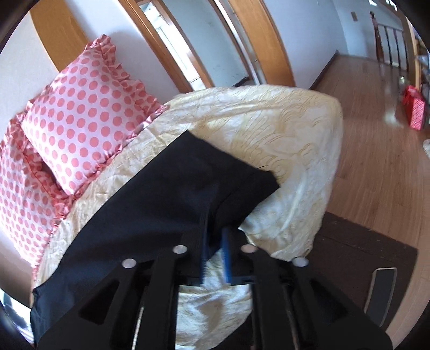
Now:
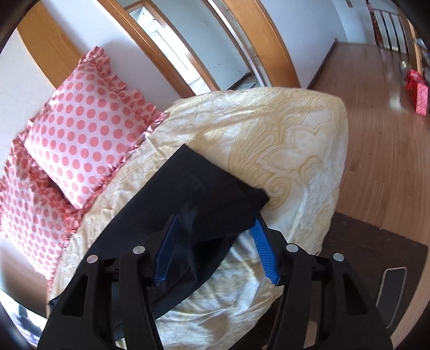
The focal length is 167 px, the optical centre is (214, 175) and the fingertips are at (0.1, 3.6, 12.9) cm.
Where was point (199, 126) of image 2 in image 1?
[200, 116]
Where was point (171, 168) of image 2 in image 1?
[173, 151]
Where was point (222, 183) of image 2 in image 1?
[227, 164]
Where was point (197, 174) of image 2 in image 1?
[201, 157]
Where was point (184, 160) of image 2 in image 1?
[187, 145]
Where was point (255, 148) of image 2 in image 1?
[257, 135]
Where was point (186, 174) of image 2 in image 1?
[190, 157]
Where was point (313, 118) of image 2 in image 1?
[311, 113]
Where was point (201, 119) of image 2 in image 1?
[203, 111]
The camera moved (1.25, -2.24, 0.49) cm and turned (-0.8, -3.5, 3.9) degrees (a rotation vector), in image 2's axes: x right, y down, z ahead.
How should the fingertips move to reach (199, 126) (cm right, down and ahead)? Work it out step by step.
Same point in image 1: (200, 116)
Lens distortion: too large to triangulate
Estimated depth ≈ 28.1 cm
Right of the camera ≈ -2.7 cm
Down from the camera ≈ -8.5 cm
From the fingertips = (right, down, depth) − fingertips = (-2.7, -8.5, 28.1) − (0.1, 3.6, 12.9) = (-2.8, -12.1, 15.2) cm
Between the fingers? no
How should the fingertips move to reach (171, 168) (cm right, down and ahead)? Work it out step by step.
Same point in image 1: (173, 151)
Lens distortion: small
With the camera's turn undone = (173, 151) rotated by (0.8, 3.5, -3.9) degrees = (182, 151)
Shift in y = 151 − 168 = -17 px
Pixels from centre = 151 − 175 = -24 px
Depth = (focal length × move down − pixels from centre × move ahead) / shift = (167 × (-2.24) − (-24) × 0.49) / (-17) = (-374.08 − (-11.76)) / (-17) = -362.32 / (-17) = 21.3 cm
Right of the camera = (x − centre x) × depth / focal length = (171 − 214) × 21.3 / 167 = -5.5 cm
Down from the camera = (y − centre y) × depth / focal length = (168 − 175) × 21.3 / 167 = -0.9 cm
From the fingertips = (right, down, depth) − fingertips = (-5.5, -0.9, 21.3) − (0.1, 3.6, 12.9) = (-5.6, -4.5, 8.4) cm
Between the fingers? no
